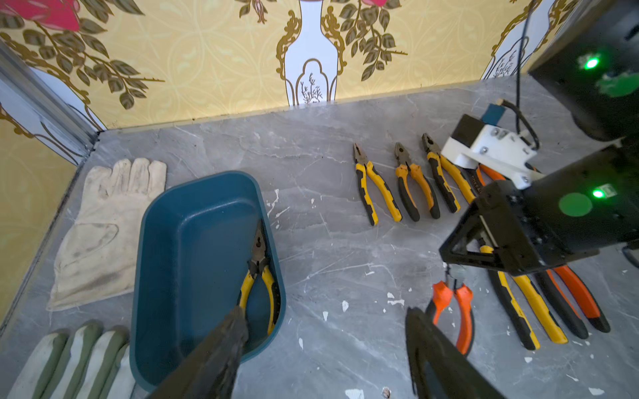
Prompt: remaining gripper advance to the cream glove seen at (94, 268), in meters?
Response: In the pointing direction, the distance still to close between the jaws and the cream glove seen at (94, 268) is 0.189m.

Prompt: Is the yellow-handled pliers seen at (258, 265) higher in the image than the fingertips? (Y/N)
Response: Y.

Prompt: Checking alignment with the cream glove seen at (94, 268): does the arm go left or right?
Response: Relative to my fingers, the cream glove seen at (94, 268) is on my left.

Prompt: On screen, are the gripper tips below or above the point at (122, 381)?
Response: The gripper tips appear above the point at (122, 381) in the image.

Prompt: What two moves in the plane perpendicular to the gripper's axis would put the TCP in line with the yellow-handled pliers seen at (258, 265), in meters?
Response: The sideways and vertical offset from the gripper's axis to the yellow-handled pliers seen at (258, 265) is 0.090m left and 0.143m down.

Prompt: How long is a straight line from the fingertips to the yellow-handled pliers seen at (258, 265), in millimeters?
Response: The distance from the fingertips to the yellow-handled pliers seen at (258, 265) is 247mm.

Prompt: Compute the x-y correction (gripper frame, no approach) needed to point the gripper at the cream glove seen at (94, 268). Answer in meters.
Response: In the gripper's own frame, pointing the fingers straight at the cream glove seen at (94, 268) calls for a shift of 0.342m left and 0.158m down.

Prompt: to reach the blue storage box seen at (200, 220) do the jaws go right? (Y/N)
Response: N

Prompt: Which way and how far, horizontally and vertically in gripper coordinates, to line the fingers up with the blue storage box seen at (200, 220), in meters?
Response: The sideways and vertical offset from the gripper's axis to the blue storage box seen at (200, 220) is 0.200m left and 0.118m down.

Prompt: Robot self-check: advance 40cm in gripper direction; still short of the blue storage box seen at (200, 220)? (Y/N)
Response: N

